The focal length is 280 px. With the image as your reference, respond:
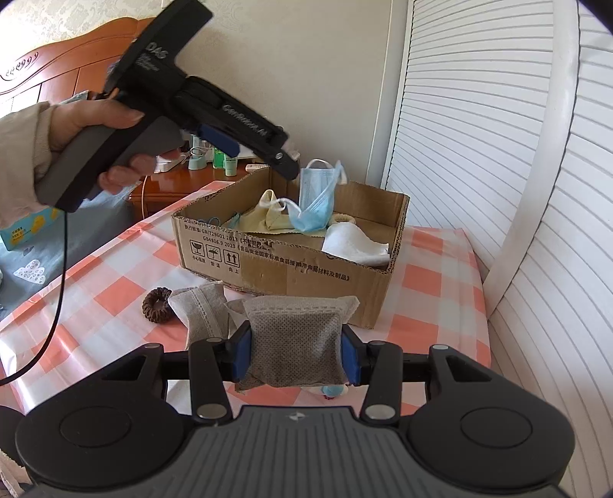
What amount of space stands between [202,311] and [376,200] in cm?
33.5

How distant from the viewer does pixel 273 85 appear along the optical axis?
887mm

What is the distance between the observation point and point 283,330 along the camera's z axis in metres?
0.13

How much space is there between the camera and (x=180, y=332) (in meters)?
0.27

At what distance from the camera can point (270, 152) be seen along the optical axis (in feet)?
0.64

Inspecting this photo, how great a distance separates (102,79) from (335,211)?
3.177 ft

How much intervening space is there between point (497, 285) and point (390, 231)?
0.20m

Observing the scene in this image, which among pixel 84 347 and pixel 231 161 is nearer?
pixel 84 347

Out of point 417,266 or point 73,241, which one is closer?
point 417,266

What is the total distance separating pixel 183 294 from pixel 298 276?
121mm

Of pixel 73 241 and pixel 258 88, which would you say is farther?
pixel 258 88

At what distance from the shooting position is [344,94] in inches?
35.45

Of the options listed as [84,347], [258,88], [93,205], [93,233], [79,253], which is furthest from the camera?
[258,88]

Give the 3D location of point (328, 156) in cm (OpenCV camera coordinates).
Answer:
(12.6, -41.0, 104.8)

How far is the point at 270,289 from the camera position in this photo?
30.8cm

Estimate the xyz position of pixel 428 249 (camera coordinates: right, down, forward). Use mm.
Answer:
(216, -22, 430)

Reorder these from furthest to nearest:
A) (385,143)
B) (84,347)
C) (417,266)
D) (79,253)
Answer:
1. (385,143)
2. (79,253)
3. (417,266)
4. (84,347)

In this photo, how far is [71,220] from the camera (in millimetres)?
610

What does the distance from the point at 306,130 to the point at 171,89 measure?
0.94 metres

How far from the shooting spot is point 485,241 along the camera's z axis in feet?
1.41

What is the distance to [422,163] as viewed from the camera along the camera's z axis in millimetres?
712

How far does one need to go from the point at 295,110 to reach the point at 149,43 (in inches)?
36.73

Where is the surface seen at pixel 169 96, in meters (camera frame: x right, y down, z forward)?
(-0.079, -0.105, 0.145)
